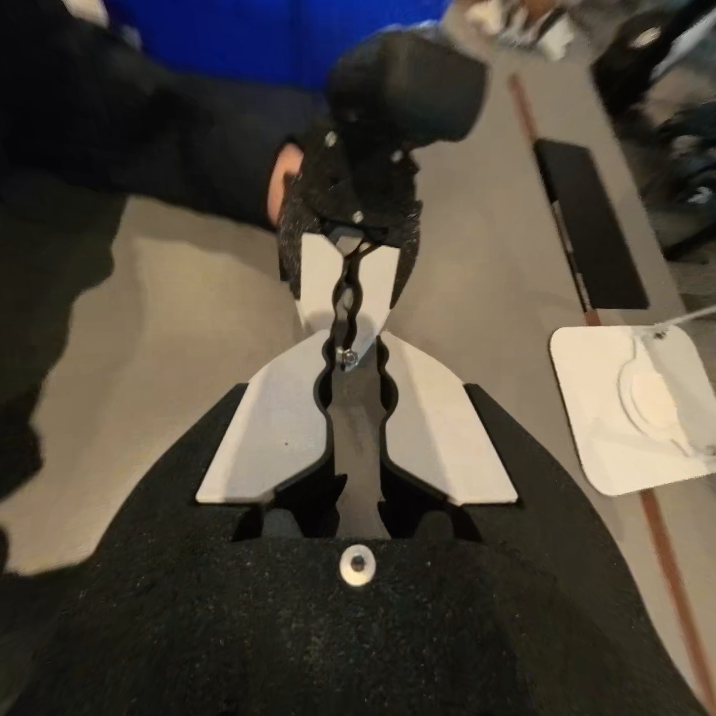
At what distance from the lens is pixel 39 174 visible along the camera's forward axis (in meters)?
0.233

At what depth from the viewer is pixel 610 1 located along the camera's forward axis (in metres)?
2.309

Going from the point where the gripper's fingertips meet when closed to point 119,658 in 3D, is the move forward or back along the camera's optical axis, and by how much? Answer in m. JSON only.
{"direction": "back", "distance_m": 0.104}

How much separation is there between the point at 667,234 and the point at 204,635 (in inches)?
96.02

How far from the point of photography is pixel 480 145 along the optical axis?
0.378m

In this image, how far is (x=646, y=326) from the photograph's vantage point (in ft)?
1.182

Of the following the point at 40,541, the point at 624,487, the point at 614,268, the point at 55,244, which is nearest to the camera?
the point at 40,541

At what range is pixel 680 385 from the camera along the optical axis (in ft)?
1.131

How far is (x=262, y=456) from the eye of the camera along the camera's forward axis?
7.1 centimetres

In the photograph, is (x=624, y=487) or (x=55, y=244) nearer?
(x=55, y=244)

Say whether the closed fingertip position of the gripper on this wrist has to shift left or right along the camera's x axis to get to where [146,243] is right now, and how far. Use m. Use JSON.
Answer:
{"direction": "left", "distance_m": 0.168}

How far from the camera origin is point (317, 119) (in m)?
0.164

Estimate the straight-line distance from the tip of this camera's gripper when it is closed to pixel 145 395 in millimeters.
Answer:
167

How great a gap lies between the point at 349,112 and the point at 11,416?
26.5cm

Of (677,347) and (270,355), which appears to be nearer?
(270,355)

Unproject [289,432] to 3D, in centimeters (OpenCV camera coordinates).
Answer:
(-1.8, 1.9, 7.7)

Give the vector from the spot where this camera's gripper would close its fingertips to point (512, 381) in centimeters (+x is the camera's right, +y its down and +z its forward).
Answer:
(15.1, 3.3, 15.1)

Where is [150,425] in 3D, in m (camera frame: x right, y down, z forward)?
(-0.142, 0.046, 0.206)

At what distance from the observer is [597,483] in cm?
28.3

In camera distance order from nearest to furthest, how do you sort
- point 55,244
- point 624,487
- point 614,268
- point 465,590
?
point 465,590
point 55,244
point 624,487
point 614,268

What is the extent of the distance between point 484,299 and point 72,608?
0.382 metres

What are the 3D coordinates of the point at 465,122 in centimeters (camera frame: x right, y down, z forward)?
(4.0, -8.7, 11.1)

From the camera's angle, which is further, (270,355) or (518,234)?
(518,234)

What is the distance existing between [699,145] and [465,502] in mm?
3276

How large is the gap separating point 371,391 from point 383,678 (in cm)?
21.7

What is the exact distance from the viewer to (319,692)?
0.037 meters

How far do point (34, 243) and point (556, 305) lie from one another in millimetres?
473
